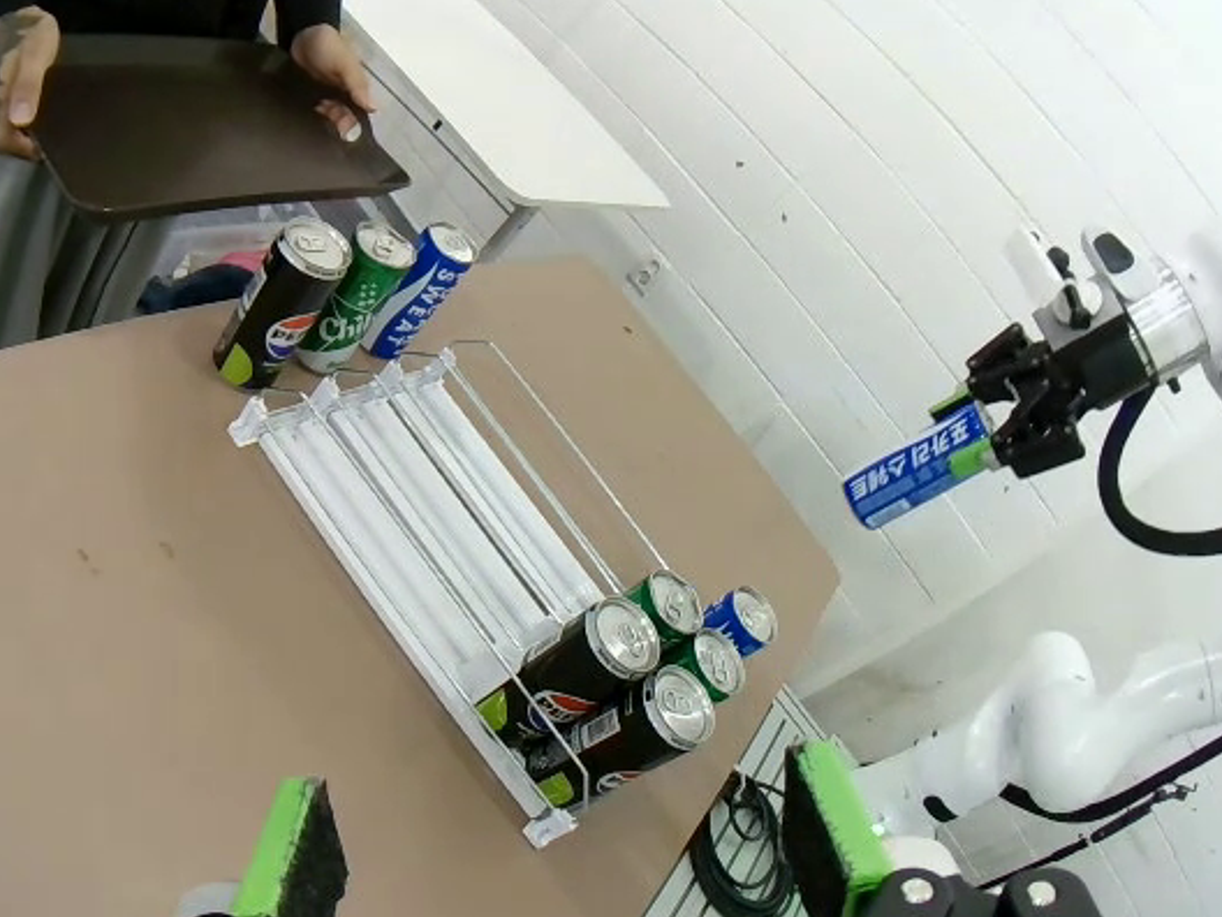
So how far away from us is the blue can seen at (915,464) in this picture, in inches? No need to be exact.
The blue can seen at (915,464) sits about 24 inches away.

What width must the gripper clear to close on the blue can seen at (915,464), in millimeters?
Somewhere near 45 millimeters.

